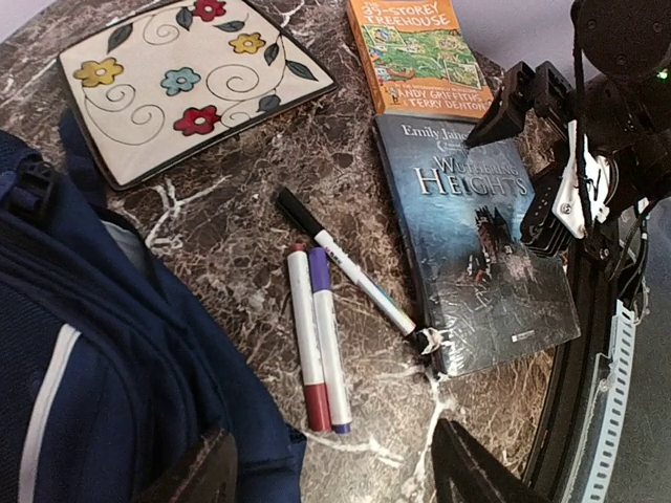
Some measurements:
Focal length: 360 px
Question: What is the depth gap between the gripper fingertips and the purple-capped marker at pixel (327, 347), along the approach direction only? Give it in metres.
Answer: about 0.115 m

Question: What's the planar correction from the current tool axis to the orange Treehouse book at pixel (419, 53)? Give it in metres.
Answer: right 0.094 m, then up 0.144 m

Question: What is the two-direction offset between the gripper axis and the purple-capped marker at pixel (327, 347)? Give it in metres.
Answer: left 0.002 m, then down 0.057 m

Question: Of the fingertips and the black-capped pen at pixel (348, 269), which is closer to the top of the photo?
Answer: the black-capped pen at pixel (348, 269)

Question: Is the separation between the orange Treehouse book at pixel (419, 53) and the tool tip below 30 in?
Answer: yes

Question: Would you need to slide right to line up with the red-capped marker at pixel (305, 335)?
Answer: no

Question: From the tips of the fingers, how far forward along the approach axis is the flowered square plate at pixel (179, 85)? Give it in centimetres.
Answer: about 24.3 cm

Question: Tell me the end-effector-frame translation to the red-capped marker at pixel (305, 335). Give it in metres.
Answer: left 0.016 m, then down 0.051 m, then forward 0.119 m

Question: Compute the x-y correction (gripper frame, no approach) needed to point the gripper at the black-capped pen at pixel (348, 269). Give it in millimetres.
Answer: right 12 mm, then down 22 mm

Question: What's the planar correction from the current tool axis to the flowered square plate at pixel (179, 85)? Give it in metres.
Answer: left 0.131 m, then up 0.109 m

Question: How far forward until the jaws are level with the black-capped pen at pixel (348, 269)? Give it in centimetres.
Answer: about 15.4 cm

